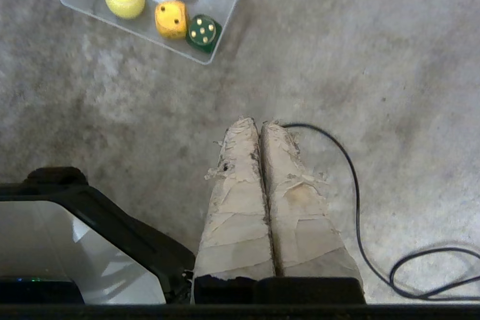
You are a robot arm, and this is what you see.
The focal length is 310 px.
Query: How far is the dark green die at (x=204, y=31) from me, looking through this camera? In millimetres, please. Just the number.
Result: 507
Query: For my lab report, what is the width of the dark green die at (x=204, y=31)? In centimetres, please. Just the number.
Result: 5.2
